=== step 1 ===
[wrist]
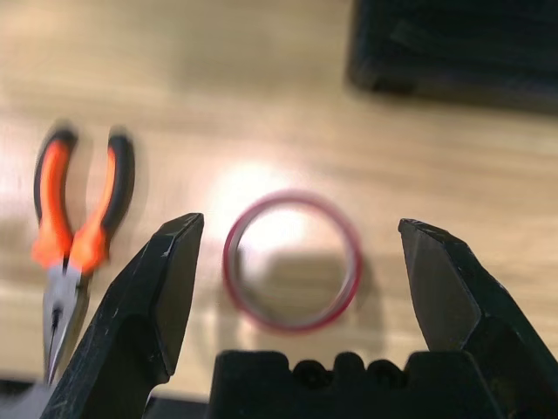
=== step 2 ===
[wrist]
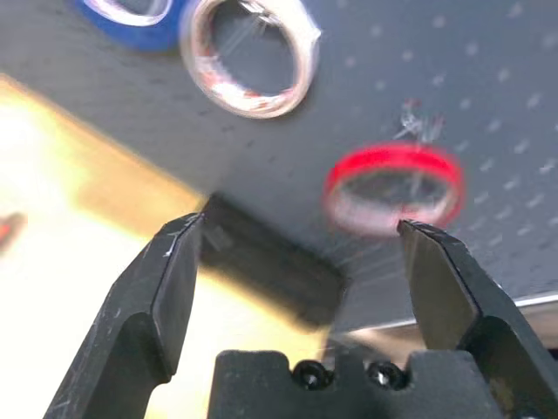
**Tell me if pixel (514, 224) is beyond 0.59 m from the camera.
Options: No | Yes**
No

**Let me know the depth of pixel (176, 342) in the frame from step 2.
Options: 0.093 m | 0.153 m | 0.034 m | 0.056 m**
0.093 m

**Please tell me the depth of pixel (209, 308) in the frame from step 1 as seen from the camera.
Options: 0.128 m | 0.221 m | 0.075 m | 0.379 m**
0.221 m

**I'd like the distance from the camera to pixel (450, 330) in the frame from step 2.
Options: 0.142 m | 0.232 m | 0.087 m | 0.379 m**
0.087 m

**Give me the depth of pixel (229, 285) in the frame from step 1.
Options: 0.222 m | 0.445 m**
0.222 m

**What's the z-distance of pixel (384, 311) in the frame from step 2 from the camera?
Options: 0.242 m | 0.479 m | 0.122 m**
0.479 m

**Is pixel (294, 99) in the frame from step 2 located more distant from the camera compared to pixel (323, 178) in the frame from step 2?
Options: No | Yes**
No

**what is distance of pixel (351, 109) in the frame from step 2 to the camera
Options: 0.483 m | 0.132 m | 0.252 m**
0.252 m

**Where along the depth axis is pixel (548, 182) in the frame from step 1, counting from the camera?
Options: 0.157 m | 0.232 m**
0.232 m

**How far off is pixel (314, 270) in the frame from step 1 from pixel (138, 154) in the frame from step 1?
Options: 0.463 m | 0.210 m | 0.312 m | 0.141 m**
0.141 m

